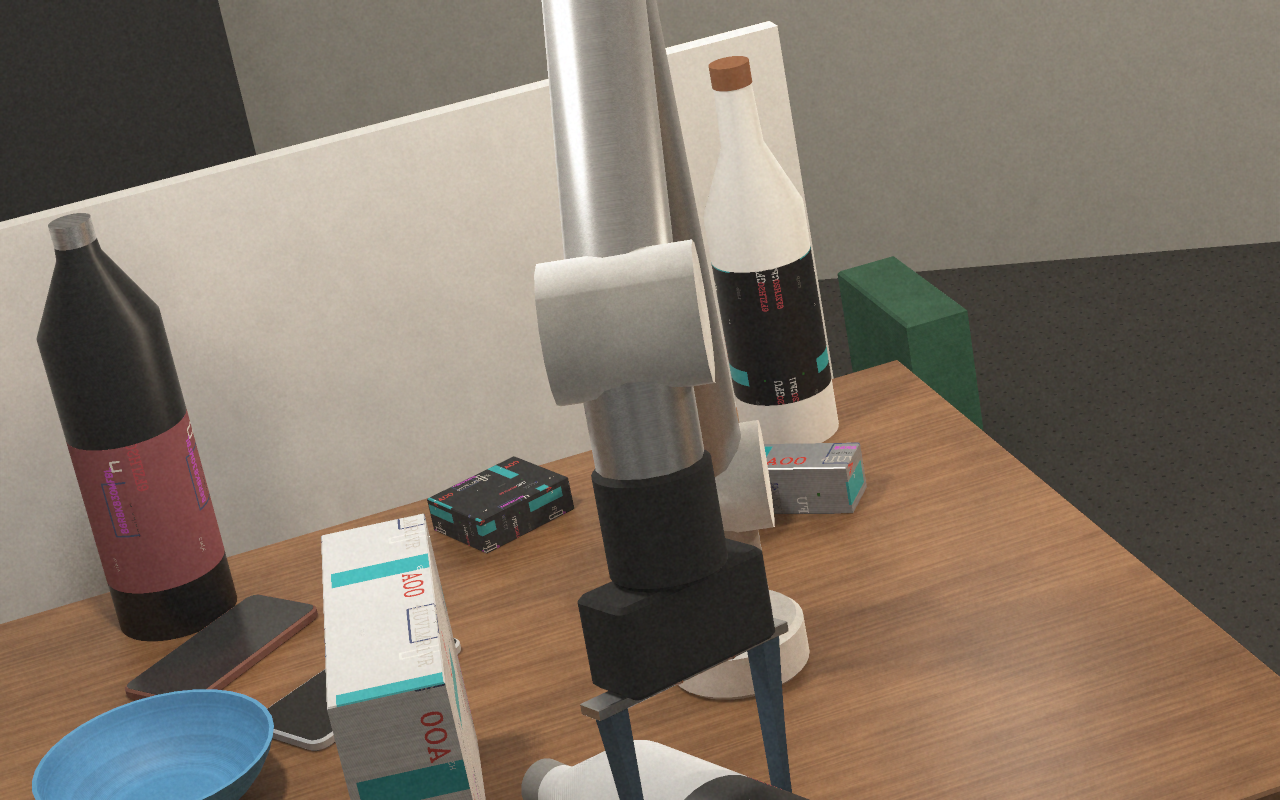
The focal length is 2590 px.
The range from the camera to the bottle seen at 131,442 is 1.82 m.
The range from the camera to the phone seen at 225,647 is 1.83 m.
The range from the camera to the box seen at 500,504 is 1.92 m.
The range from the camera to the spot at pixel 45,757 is 1.66 m.
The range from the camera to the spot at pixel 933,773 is 1.54 m.
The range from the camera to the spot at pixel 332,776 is 1.66 m.
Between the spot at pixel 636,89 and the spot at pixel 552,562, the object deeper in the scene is the spot at pixel 552,562.
